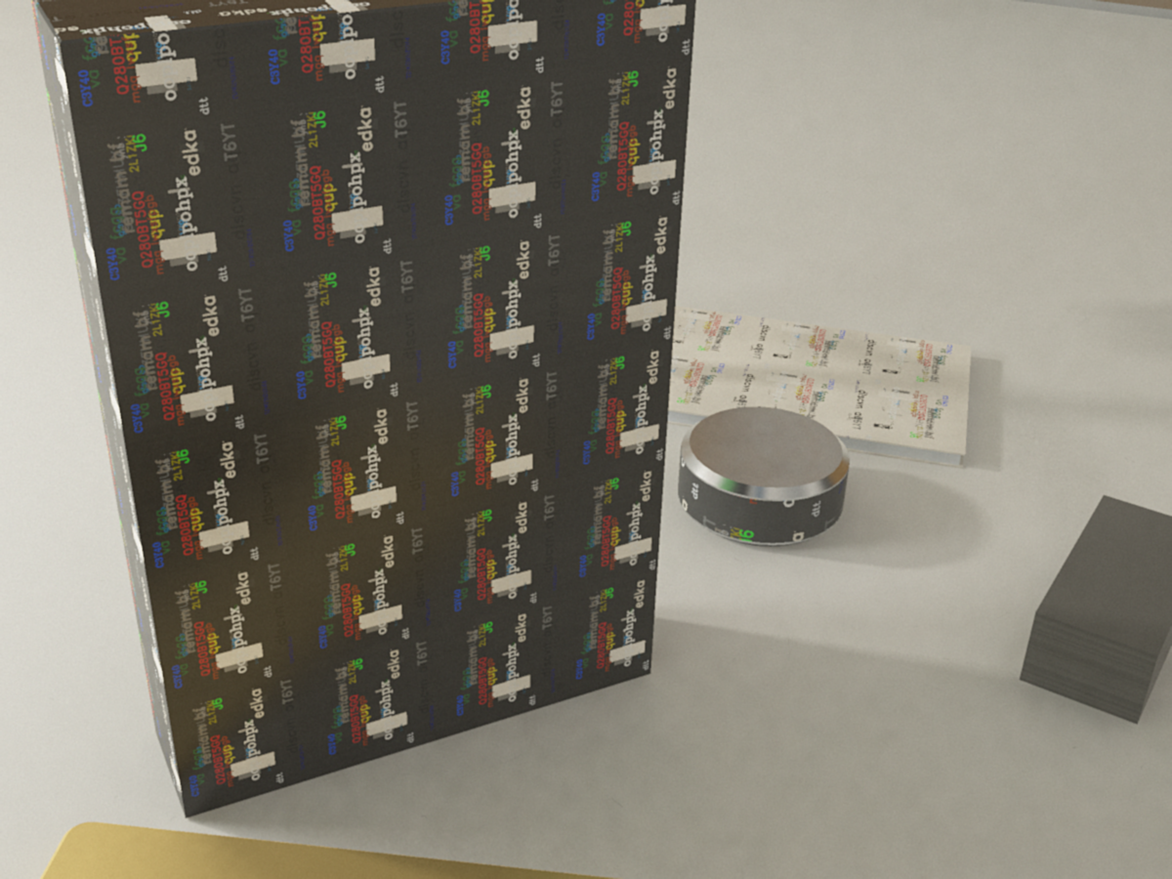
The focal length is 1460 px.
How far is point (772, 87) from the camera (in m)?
1.328
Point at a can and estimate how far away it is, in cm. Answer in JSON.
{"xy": [763, 476], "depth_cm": 71.1}
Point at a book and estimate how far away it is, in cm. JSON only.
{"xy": [825, 381], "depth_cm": 84.5}
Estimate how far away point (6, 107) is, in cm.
122.5
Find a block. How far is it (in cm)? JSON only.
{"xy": [1108, 613], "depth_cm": 62.1}
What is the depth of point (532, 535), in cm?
56.6
